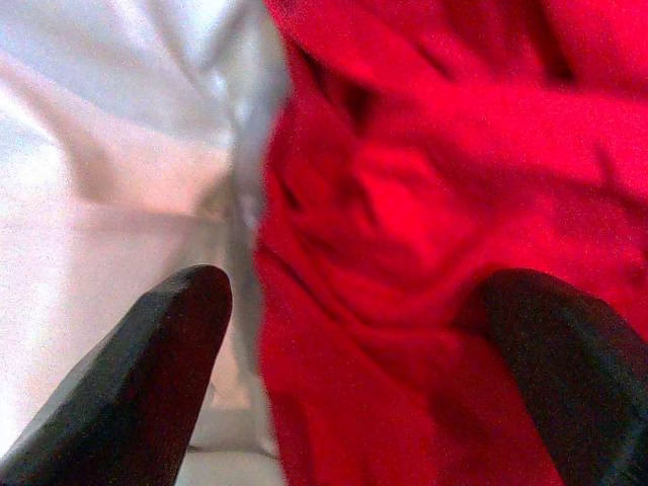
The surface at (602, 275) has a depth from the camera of 3.8 in.
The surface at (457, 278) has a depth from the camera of 4.0 in.
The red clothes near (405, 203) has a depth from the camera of 3.9 in.
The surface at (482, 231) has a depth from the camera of 3.9 in.
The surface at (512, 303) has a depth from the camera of 3.6 in.
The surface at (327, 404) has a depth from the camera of 4.3 in.
